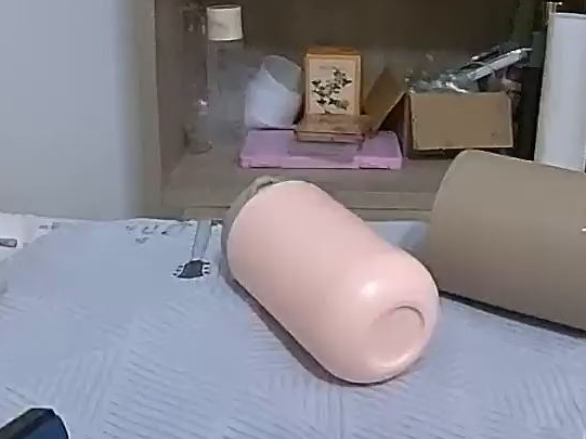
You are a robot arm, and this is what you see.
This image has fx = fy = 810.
**Question:** Is the pink cup at (331,286) less wide than 4 cm?
**Answer:** No

**Question:** Horizontal direction for moving the pink cup at (331,286) to the taupe cup at (548,243)? (left/right)
**Answer:** right

